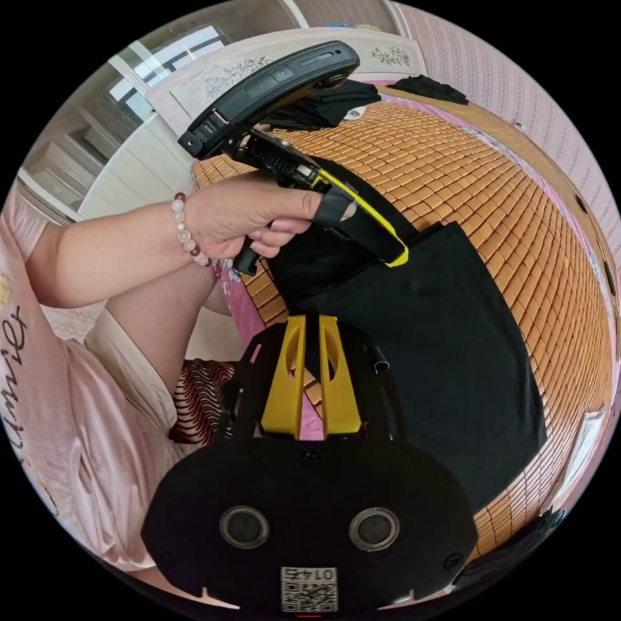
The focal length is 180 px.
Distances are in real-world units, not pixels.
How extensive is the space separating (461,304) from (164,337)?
492 millimetres

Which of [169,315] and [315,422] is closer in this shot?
[315,422]

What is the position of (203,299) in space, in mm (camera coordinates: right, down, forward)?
(-276, -43, 412)

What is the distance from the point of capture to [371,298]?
0.723 ft

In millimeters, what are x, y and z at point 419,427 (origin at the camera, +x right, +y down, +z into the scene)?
(128, 131, 170)

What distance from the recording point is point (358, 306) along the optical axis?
0.730 ft

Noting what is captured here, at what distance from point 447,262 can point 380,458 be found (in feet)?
0.864

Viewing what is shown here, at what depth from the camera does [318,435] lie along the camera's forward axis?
209 mm

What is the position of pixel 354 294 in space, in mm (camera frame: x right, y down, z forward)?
(53, -28, 226)

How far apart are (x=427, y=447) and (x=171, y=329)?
464 millimetres

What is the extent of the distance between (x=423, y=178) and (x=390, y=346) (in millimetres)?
351

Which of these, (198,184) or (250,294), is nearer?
(250,294)

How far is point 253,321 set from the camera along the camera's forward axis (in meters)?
0.280

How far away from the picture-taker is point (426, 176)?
0.262 meters

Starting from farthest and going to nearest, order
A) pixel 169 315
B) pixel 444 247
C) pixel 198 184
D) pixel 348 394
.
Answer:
pixel 198 184, pixel 169 315, pixel 444 247, pixel 348 394

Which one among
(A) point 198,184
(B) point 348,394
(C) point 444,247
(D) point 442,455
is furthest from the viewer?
(A) point 198,184

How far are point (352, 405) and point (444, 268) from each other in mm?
240

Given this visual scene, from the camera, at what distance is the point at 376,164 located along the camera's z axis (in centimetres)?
29.9

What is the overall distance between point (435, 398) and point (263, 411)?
0.208 meters

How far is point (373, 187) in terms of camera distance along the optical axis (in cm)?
25.7

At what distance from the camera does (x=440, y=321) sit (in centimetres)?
19.3

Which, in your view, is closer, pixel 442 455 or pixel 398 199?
pixel 442 455

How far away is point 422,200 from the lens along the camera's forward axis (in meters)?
0.254
